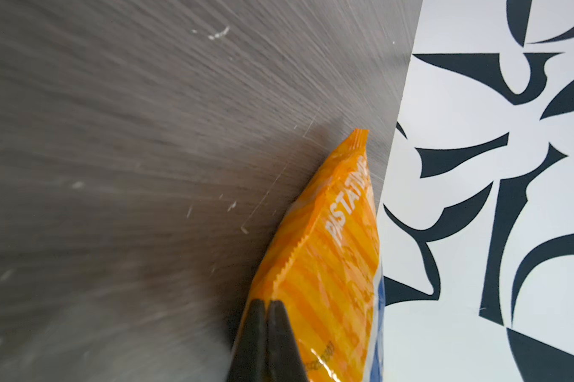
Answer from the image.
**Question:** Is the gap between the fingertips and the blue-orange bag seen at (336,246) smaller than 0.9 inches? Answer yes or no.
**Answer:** No.

